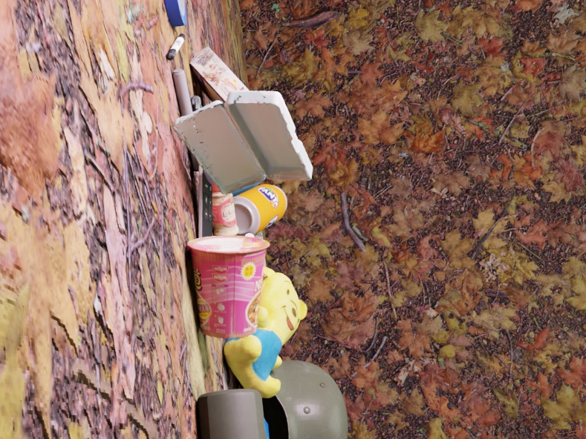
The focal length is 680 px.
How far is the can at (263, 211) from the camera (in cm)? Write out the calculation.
Edges: (233, 204), (287, 204)
Physical size across the line of sight ~ 10.0 cm
Size in the image = 287 - 233 = 54 px
Depth = focal length * physical size / size in the image = 680 * 10.0 / 54 = 125.9 cm
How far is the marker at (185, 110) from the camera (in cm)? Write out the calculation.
Edges: (177, 68), (198, 170)
Physical size across the line of sight ~ 13.6 cm
Size in the image = sqrt((198 - 177)**2 + (170 - 68)**2) = 104 px
Depth = focal length * physical size / size in the image = 680 * 13.6 / 104 = 88.9 cm
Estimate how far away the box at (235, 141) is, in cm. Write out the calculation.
Edges: (198, 162), (293, 121)
Physical size across the line of sight ~ 13.1 cm
Size in the image = sqrt((293 - 198)**2 + (162 - 121)**2) = 103 px
Depth = focal length * physical size / size in the image = 680 * 13.1 / 103 = 86.5 cm
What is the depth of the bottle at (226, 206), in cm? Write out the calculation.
Edges: (212, 182), (219, 235)
Physical size across the line of sight ~ 8.4 cm
Size in the image = sqrt((219 - 212)**2 + (235 - 182)**2) = 53 px
Depth = focal length * physical size / size in the image = 680 * 8.4 / 53 = 107.8 cm
